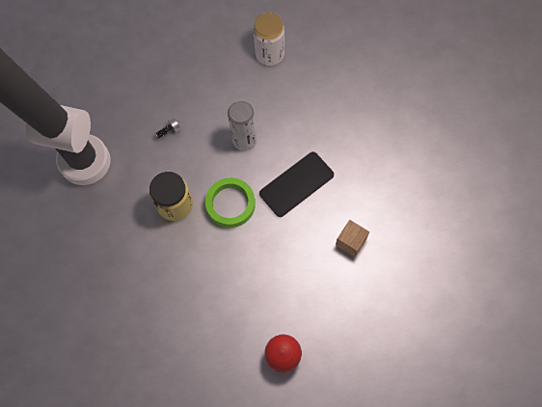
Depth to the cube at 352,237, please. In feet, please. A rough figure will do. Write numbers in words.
four feet
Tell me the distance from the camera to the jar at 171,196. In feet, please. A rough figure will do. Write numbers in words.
four feet
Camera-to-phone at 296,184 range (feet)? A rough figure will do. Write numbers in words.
four feet
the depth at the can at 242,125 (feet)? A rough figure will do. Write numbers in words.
four feet
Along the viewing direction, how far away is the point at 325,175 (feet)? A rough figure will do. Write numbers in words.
four feet
